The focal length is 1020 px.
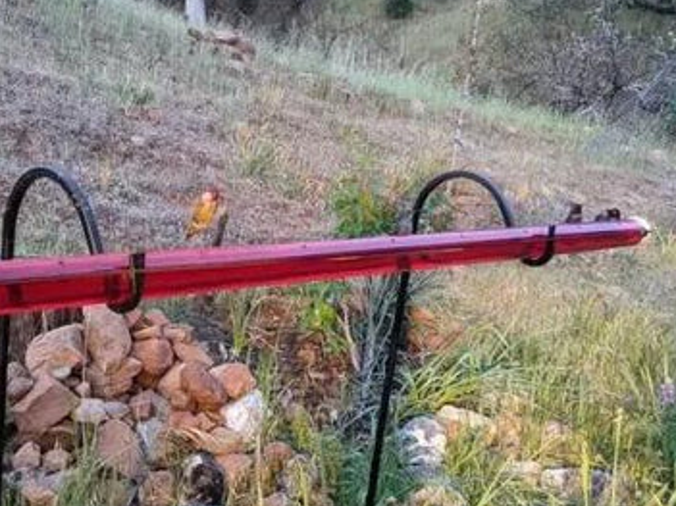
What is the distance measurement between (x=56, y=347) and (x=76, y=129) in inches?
95.9

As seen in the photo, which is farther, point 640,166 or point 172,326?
point 640,166

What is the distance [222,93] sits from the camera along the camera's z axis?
5.60 meters

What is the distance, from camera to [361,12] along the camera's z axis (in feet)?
38.3

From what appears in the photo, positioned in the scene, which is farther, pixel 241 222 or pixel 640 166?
pixel 640 166

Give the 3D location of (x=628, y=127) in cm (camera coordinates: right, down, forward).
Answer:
(229, -99, 811)

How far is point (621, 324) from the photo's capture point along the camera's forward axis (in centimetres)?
271

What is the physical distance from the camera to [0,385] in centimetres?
104

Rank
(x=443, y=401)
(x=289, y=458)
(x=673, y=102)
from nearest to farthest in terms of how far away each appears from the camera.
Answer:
(x=289, y=458) < (x=443, y=401) < (x=673, y=102)

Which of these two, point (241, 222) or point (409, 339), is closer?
point (409, 339)

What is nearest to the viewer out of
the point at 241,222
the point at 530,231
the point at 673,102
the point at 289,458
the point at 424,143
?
the point at 530,231

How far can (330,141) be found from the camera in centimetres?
528

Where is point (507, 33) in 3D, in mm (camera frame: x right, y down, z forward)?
(1644, -2133, 9918)

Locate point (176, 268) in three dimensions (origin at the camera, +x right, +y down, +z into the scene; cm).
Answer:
(-14, 1, 90)

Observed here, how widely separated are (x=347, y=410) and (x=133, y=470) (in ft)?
1.89

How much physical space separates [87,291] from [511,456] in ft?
4.37

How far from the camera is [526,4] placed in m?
9.69

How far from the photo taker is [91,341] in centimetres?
211

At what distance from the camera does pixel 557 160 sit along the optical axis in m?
6.18

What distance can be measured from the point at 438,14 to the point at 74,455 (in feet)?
33.8

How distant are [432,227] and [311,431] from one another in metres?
1.34

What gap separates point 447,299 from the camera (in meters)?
2.83

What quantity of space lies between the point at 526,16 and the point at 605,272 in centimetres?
648
